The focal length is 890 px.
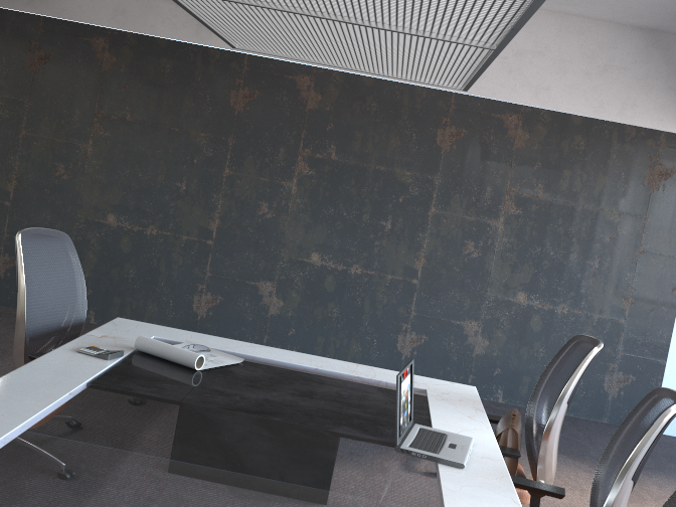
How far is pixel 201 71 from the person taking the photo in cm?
761

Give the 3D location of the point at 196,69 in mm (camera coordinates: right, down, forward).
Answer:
(-1210, -1575, 7616)

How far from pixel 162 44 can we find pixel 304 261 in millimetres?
2218

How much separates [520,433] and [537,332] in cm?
361

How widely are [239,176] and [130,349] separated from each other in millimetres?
3746

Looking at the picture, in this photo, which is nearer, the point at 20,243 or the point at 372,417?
the point at 372,417

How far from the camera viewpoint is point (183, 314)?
7.81 metres

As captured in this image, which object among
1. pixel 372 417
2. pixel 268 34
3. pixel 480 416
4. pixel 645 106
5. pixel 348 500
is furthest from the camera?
pixel 645 106

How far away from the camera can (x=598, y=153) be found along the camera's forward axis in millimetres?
7467

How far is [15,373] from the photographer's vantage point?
134 inches

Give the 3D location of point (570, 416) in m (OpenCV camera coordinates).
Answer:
(1.99, 1.40, 7.65)

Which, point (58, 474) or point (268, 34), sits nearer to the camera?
point (58, 474)

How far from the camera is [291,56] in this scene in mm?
5065

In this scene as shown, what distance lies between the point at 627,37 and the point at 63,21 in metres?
4.80

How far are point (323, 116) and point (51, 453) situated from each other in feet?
17.2

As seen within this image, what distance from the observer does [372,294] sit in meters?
7.69

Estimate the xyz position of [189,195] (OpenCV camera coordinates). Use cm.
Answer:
(-128, -50, 772)

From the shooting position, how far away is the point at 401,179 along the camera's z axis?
24.9ft

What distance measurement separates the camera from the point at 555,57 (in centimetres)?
742

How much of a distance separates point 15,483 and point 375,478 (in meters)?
1.14

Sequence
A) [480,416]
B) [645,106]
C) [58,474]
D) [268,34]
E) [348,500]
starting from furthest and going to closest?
[645,106]
[268,34]
[480,416]
[348,500]
[58,474]

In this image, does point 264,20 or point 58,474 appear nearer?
point 58,474

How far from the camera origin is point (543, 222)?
7.54m
